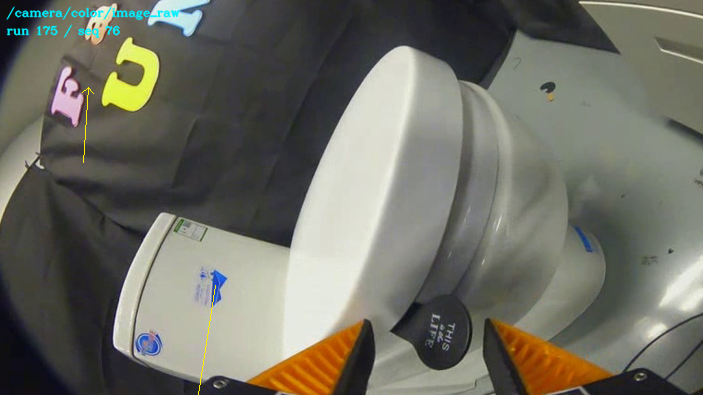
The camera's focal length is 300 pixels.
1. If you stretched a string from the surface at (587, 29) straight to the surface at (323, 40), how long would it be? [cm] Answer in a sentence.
Taking depth into account, the surface at (587, 29) and the surface at (323, 40) are 81.2 cm apart.
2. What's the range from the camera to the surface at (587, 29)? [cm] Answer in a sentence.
The distance from the camera to the surface at (587, 29) is 54.7 cm.
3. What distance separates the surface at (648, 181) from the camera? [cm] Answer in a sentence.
Relative to the camera, the surface at (648, 181) sits at a depth of 34.9 cm.
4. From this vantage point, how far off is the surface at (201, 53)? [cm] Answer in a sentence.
Looking through the camera, the surface at (201, 53) is about 85.0 cm away.
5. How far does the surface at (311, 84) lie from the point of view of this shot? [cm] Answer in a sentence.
The depth at the surface at (311, 84) is 90.7 cm.
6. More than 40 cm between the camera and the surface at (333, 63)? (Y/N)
Y
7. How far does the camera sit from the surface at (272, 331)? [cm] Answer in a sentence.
By my estimate, the surface at (272, 331) is 40.1 cm from the camera.
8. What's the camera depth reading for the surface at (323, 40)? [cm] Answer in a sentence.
Relative to the camera, the surface at (323, 40) sits at a depth of 83.7 cm.
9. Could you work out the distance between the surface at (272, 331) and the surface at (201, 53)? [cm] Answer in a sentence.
Measured point to point, the surface at (272, 331) and the surface at (201, 53) are 100.2 cm apart.
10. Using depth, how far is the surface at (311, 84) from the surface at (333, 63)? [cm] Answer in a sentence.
The distance separating the surface at (311, 84) and the surface at (333, 63) is roughly 10.3 cm.
